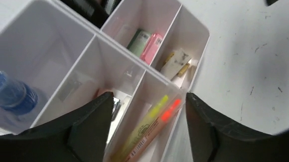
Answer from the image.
What direction, left or right, puts the gripper in line with the blue-capped tube at column 16, row 98? Left.
Left or right of the claw is the yellow stick at column 130, row 139? Left.
closest to fingertips? the pink stick at column 158, row 125 / the containers at column 197, row 28 The pink stick.
